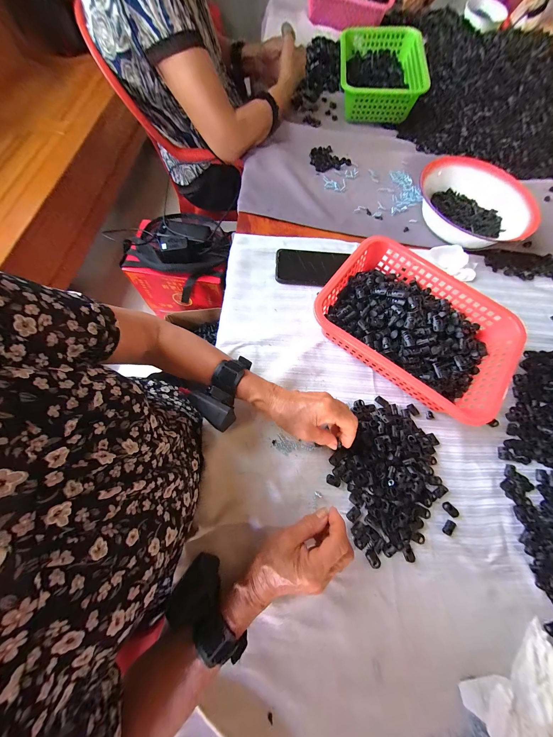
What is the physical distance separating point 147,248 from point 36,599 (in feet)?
2.55

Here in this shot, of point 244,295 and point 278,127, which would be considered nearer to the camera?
point 244,295

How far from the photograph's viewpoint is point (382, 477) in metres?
0.34

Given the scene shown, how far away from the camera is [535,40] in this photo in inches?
22.44

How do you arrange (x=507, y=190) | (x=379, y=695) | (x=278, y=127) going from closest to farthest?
(x=379, y=695)
(x=507, y=190)
(x=278, y=127)

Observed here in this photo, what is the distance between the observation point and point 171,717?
23.1 centimetres

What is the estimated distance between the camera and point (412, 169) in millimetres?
604

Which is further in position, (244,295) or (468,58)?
(468,58)

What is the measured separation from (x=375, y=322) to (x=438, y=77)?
82.1 cm

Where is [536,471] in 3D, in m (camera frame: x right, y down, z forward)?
(0.410, 0.162, 0.373)

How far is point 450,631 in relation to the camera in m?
0.30

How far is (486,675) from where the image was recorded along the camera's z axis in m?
0.28

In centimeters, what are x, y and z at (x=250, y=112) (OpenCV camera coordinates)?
(-5.8, -57.8, 53.4)

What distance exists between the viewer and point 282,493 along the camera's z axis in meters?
0.34

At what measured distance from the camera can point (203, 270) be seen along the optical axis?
70.0 cm

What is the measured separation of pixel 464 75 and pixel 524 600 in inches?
44.26

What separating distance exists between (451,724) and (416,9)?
6.448ft

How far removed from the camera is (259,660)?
287 millimetres

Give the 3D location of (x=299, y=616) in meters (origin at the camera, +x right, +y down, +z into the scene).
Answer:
(0.029, 0.314, 0.300)

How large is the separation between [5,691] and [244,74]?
1.13 metres

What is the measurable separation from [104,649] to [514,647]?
0.46 m

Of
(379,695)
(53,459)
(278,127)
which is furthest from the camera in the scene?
(278,127)

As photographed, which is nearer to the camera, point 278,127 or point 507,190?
point 507,190
